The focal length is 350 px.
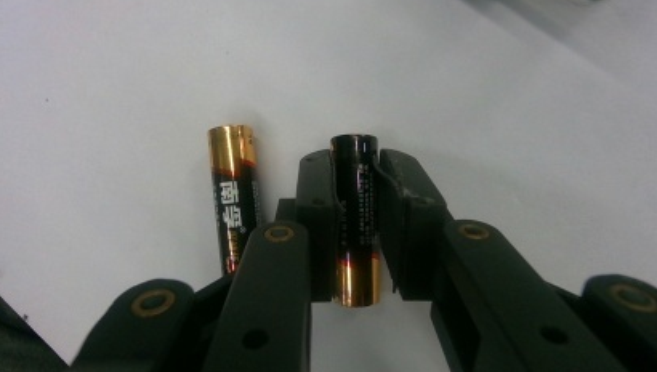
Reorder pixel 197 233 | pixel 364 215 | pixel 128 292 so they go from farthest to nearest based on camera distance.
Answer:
pixel 197 233
pixel 364 215
pixel 128 292

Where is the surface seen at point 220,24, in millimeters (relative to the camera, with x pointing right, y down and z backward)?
(-38, -56, -121)

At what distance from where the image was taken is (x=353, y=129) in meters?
0.113

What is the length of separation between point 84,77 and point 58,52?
1.5 centimetres

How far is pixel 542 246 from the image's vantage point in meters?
0.104

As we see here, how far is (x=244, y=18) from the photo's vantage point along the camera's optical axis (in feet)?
0.394

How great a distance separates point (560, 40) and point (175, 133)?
12.8 centimetres

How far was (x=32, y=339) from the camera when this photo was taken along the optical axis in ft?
0.426

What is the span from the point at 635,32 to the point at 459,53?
5.0 centimetres

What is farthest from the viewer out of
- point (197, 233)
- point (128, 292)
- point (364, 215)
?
point (197, 233)

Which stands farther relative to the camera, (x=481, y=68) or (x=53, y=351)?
(x=53, y=351)

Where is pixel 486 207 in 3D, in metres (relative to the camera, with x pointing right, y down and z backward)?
(0.048, 0.007, -0.106)

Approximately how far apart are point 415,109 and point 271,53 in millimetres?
52

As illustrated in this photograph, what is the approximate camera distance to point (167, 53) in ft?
0.406

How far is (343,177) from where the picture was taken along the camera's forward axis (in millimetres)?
93

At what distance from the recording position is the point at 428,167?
10.9 cm

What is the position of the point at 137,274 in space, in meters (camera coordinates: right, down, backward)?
(-0.068, 0.032, -0.123)

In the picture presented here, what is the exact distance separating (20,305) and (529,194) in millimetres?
184

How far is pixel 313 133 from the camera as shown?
115 mm

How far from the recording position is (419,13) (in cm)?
11.1

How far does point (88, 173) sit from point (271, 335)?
0.115 meters

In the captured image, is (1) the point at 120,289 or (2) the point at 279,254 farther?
(1) the point at 120,289

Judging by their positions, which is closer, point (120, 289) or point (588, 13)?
point (588, 13)
